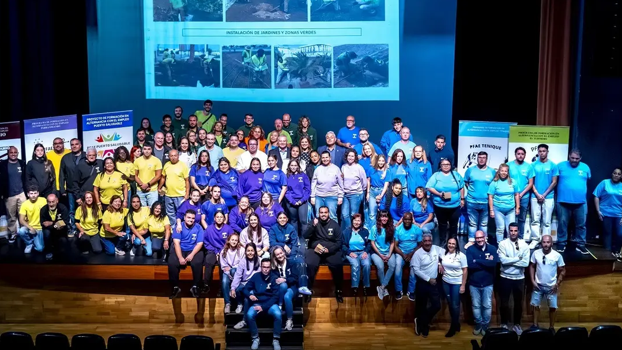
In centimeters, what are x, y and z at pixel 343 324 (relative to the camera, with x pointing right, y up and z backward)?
(44, -202, -988)

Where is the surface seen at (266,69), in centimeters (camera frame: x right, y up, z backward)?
(-80, 190, -1324)

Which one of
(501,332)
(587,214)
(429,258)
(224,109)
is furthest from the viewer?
(224,109)

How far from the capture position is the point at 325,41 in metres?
13.1

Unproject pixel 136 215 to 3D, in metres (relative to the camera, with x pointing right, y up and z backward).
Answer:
(-2.39, -0.56, -10.11)

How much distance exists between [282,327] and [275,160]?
240cm

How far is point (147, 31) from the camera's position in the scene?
1326cm

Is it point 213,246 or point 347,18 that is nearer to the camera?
point 213,246

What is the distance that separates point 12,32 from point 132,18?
6.66 ft

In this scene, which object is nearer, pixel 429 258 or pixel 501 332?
pixel 501 332

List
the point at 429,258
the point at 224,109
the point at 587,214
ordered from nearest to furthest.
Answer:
the point at 429,258
the point at 587,214
the point at 224,109

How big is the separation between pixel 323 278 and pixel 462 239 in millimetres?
2232

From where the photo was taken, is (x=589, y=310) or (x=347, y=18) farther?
(x=347, y=18)

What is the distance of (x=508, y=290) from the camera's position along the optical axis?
943 centimetres

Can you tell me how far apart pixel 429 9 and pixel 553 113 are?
2938 mm

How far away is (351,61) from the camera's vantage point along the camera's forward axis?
13.1 meters

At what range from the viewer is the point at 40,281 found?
9.99 m

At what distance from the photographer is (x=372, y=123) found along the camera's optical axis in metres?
13.4

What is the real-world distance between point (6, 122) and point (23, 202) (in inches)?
49.9

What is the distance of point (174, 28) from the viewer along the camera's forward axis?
43.2 feet

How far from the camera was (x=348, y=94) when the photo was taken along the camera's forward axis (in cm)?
1325

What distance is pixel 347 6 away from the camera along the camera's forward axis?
13.0m

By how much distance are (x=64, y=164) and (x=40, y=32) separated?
3497 millimetres
